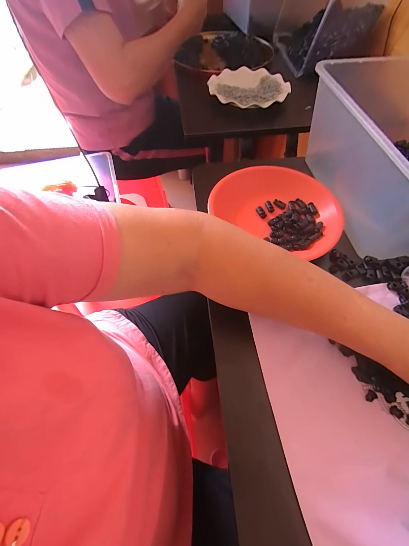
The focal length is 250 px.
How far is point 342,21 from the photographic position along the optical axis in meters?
0.63

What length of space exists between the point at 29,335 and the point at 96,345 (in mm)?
54

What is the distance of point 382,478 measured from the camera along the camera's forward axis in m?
0.23

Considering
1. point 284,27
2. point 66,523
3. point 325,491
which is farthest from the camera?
point 284,27

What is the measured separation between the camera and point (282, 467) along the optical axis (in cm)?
23.9

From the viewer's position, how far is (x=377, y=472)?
0.758ft

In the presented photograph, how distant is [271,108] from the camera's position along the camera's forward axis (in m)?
0.55

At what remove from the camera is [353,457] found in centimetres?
23.8

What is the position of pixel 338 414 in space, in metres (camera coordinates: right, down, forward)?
(0.138, 0.146, 0.255)

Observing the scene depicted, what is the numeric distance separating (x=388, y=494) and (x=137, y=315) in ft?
1.41

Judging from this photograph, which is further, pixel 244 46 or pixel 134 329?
pixel 244 46

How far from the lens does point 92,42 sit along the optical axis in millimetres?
496

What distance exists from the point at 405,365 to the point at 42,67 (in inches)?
36.14

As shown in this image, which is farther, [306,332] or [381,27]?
[381,27]

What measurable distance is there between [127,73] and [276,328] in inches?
24.09

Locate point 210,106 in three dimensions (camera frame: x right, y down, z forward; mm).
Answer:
(13, -395, 590)

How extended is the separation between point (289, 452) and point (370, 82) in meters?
0.55

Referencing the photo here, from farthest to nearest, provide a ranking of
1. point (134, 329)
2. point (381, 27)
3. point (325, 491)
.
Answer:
point (381, 27)
point (134, 329)
point (325, 491)

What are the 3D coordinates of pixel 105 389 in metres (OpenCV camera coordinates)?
(-0.079, 0.093, 0.198)

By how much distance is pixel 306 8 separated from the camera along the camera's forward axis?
2.507 ft

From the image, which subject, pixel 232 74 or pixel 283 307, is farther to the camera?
pixel 232 74

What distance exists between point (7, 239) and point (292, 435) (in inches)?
11.46

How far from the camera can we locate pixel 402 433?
0.805 feet
